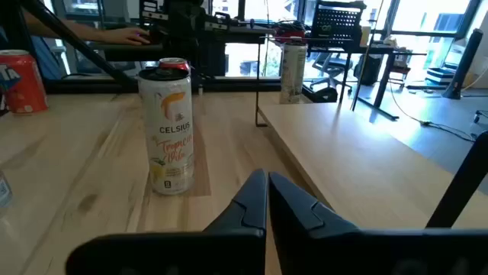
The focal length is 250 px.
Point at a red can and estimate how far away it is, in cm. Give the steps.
Pixel: (20, 83)
Edges: (13, 50), (27, 113)
Size in pixels = √((27 - 13)² + (113 - 50)²) = 65 px
Physical size ≈ 12.4 cm
Depth = focal length · physical size / size in pixels = 250 · 12.4 / 65 = 47.7 cm
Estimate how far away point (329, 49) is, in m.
2.424
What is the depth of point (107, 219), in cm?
28.7
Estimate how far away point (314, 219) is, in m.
0.063
